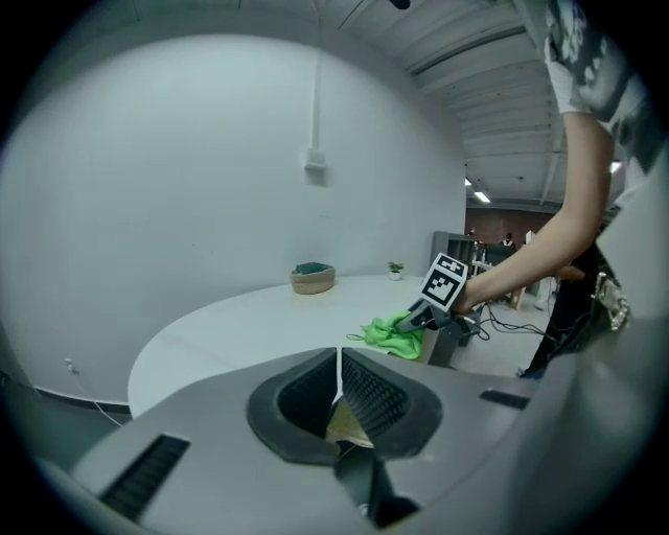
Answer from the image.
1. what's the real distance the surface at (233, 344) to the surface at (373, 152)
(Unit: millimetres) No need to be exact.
approximately 1107 mm
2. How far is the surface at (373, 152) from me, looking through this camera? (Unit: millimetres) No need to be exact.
approximately 799 mm
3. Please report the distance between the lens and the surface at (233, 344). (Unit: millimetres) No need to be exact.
approximately 321 mm
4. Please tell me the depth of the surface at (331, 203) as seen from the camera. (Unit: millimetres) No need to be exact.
approximately 757 mm
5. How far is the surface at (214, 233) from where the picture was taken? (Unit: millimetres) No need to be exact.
approximately 538 mm
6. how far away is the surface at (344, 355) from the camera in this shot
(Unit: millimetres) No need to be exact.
approximately 98 mm
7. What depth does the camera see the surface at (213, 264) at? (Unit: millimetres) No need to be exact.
approximately 557 mm
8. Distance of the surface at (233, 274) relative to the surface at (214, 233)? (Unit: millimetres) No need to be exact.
approximately 187 mm
